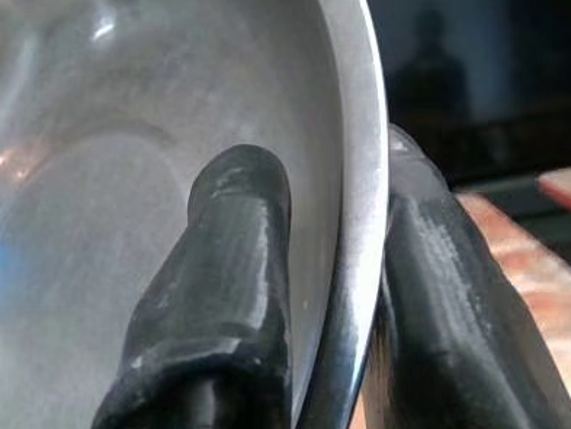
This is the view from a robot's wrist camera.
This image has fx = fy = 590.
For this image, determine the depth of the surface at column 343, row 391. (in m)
roughly 0.065 m
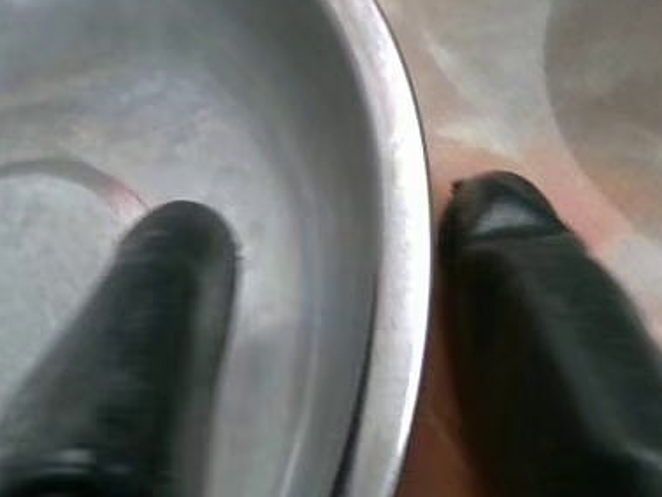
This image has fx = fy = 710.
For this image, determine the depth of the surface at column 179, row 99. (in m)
roughly 0.145 m
